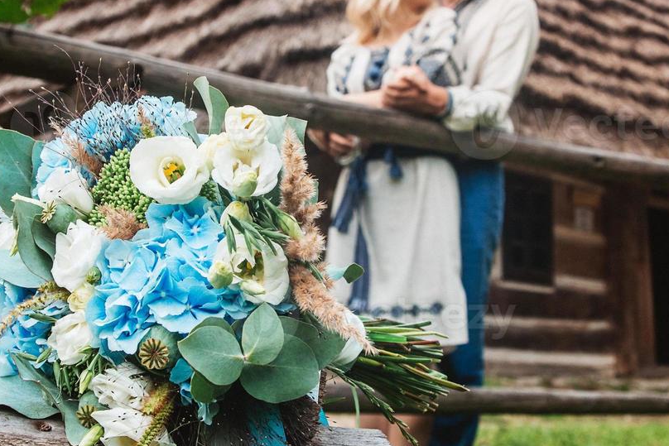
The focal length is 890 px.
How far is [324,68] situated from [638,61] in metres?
3.01

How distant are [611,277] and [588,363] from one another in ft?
2.45

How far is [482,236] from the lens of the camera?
278 centimetres

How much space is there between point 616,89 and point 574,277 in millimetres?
1819

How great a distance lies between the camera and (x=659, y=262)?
31.1 ft

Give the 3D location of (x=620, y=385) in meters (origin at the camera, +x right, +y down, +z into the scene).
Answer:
(2.12, 1.20, 6.78)

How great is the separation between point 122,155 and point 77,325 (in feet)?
0.73

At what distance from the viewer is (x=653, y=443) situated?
509 centimetres

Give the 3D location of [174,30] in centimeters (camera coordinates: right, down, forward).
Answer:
(-78, -94, 428)

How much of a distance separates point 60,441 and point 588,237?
6.46 m

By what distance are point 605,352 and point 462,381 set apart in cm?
446

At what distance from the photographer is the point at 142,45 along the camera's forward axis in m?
4.40

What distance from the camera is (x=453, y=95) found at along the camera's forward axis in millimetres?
2769

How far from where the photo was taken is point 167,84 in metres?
2.56

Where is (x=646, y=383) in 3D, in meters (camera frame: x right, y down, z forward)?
(2.38, 1.22, 6.99)

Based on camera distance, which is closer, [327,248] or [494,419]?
[327,248]

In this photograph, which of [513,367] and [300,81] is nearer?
[300,81]

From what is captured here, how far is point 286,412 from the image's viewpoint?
3.56ft

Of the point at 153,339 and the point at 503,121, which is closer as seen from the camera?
the point at 153,339

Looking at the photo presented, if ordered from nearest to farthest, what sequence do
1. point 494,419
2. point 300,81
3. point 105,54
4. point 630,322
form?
point 105,54
point 300,81
point 494,419
point 630,322

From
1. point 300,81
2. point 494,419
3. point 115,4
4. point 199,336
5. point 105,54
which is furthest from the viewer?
point 494,419

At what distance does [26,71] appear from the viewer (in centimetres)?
246

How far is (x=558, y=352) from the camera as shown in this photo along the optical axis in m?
6.68
